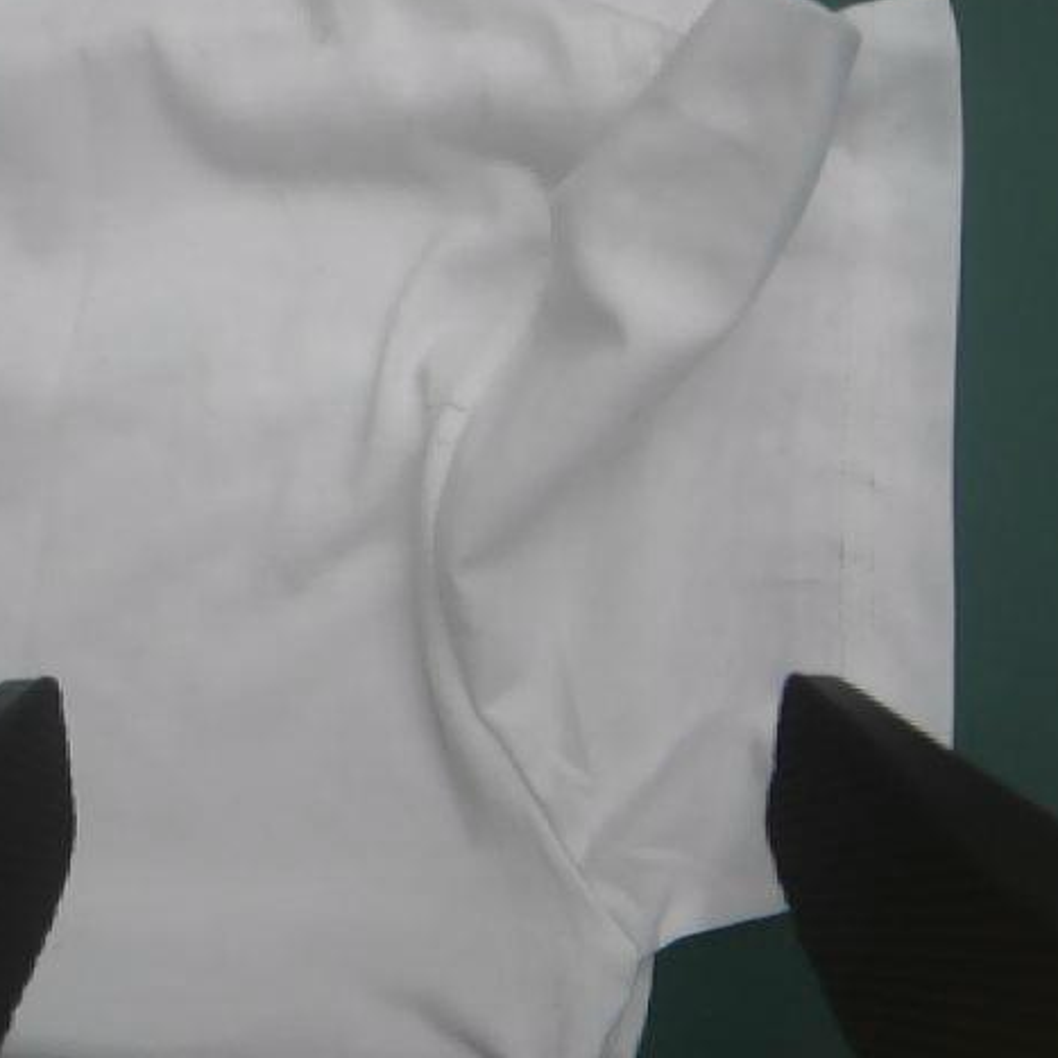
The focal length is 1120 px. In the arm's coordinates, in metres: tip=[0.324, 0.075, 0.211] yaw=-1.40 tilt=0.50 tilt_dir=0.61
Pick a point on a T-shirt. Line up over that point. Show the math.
T-shirt: at (406, 379)
Where the gripper would land: (534, 656)
Gap right in the picture: about -0.030 m
Gap up in the picture: about 0.063 m
Picture right, in the arm's axes = (cos(yaw), sin(yaw)) = (cos(-1.40), sin(-1.40)) = (0.170, -0.985)
Picture up, in the arm's axes = (-sin(yaw), cos(yaw)) = (0.985, 0.170)
Move = gap right * picture right + gap up * picture up = -0.030 * (0.170, -0.985) + 0.063 * (0.985, 0.170) = (0.057, 0.040) m
New position = tip + move = (0.324, 0.075) + (0.057, 0.040) = (0.381, 0.115) m
Length of the move = sqrt(0.057^2 + 0.040^2) = 0.070 m
Lined up before moving (within 0.02 m)? 0.070 >= 0.02, so no
